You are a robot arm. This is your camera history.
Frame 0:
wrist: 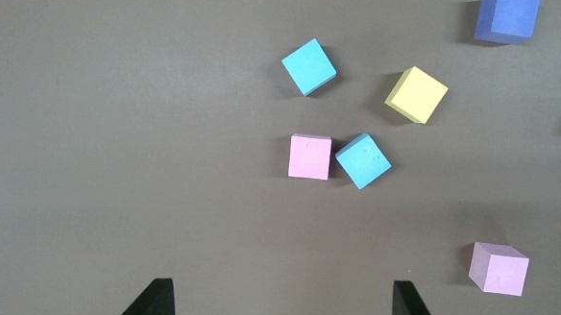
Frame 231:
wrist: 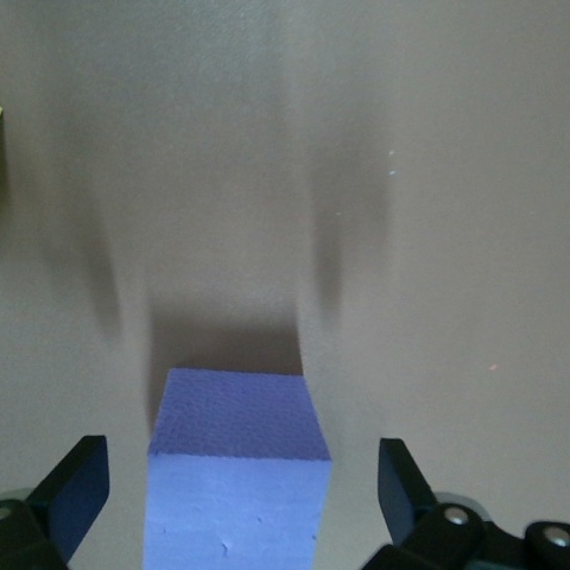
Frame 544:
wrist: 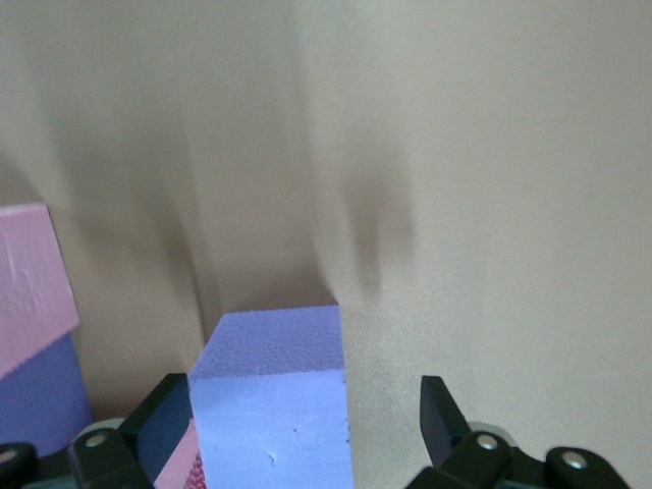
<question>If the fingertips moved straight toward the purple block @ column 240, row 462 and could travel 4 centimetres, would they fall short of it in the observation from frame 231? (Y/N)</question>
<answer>N</answer>
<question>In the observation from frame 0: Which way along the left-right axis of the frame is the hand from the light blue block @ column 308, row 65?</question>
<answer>Left</answer>
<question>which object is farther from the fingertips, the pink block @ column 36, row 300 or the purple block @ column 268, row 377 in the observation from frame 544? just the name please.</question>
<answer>The pink block</answer>
